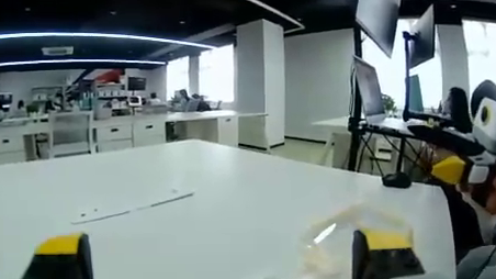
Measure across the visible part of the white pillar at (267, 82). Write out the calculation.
Physical span ~ 99.5 cm
Opposite edges: (236, 82), (284, 82)
Span in the image = 284 - 236 = 48 px
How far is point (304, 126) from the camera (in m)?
4.89
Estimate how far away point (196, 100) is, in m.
5.38
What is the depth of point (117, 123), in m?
2.25
